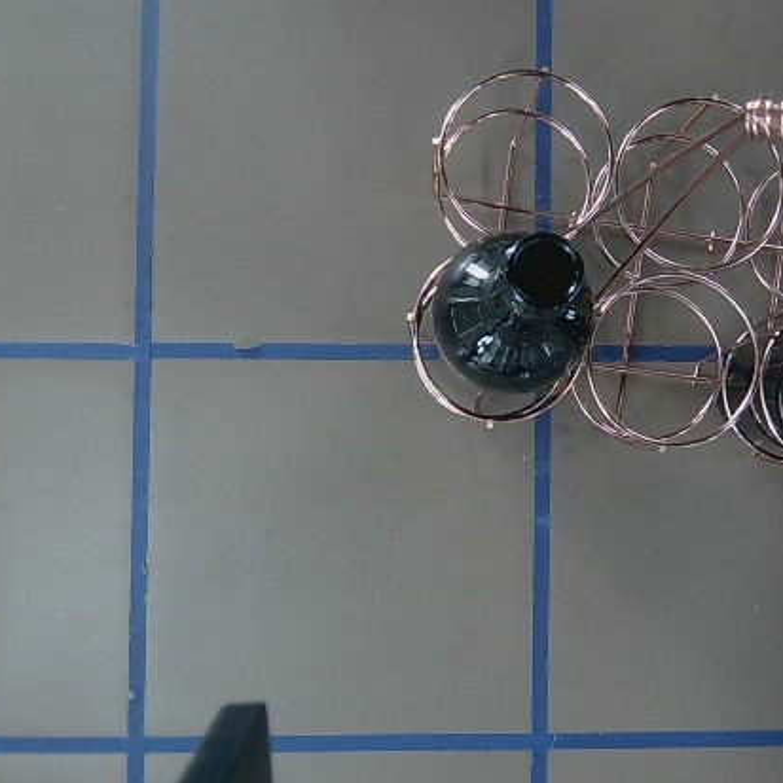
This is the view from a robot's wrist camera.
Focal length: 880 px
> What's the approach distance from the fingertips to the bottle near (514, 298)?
13.6 cm in the pointing direction.
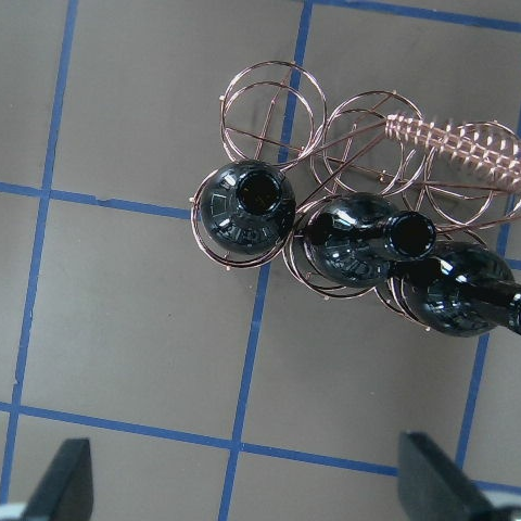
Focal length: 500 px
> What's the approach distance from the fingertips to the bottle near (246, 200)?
12.5 cm in the pointing direction.
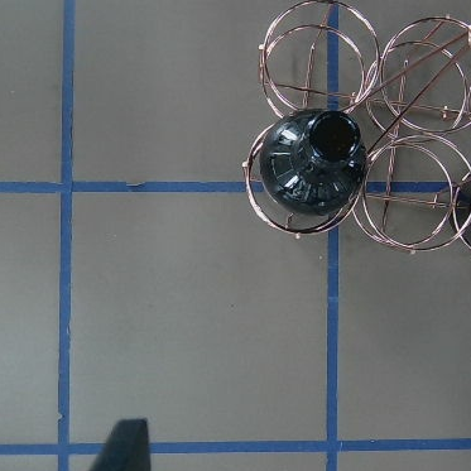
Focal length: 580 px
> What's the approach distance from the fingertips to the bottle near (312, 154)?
13.5 cm in the pointing direction.
